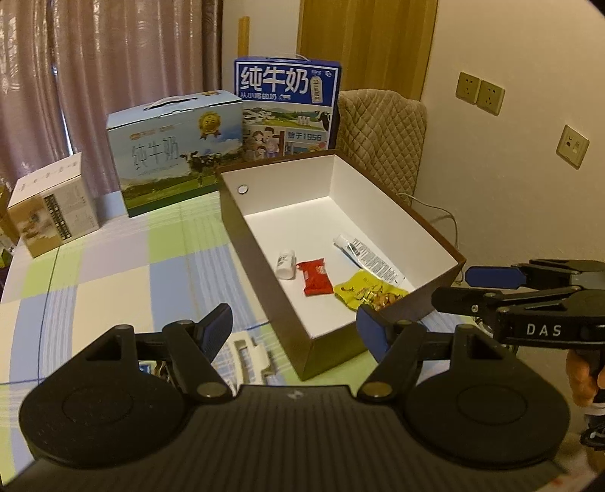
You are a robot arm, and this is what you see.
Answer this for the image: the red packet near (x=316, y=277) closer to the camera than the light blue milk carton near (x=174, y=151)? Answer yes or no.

yes

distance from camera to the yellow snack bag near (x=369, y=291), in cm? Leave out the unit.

42.0

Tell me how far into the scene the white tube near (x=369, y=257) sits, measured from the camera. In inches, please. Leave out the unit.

18.6

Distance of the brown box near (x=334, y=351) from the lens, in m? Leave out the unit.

0.289

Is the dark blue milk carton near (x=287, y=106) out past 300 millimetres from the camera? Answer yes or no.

yes

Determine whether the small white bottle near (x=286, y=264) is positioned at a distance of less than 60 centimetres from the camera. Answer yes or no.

yes

